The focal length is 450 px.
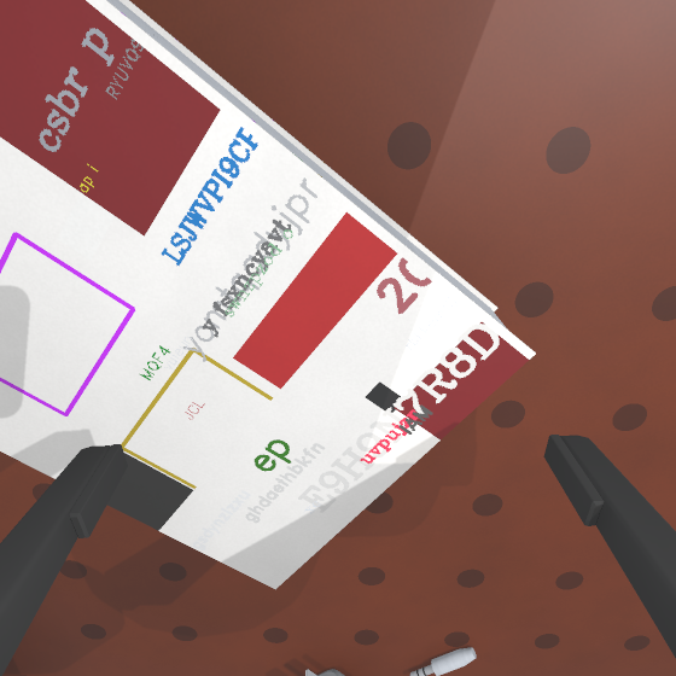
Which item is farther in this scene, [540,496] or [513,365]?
[540,496]

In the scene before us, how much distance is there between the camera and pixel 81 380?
12.3 cm

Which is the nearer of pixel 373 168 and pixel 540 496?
pixel 373 168

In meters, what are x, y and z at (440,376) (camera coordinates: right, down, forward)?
(0.027, 0.010, 0.122)

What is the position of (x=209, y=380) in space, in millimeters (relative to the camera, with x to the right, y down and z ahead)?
(-35, 12, 123)

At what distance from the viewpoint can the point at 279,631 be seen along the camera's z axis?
22.4 cm

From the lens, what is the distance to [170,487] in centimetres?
14.0

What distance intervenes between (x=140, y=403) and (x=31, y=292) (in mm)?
39

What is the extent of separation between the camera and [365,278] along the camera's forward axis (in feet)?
0.36

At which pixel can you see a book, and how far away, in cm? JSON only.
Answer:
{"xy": [210, 298], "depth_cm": 11.3}

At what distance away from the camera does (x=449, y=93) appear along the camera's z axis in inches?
4.81

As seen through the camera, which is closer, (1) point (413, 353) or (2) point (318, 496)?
(1) point (413, 353)

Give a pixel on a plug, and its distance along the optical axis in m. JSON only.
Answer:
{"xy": [447, 663], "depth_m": 0.225}

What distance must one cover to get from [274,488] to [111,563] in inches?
4.59

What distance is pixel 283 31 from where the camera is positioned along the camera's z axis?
116mm

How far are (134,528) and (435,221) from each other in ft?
0.57

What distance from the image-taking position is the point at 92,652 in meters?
0.23

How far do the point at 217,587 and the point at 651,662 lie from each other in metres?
0.22

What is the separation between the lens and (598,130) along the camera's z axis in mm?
126
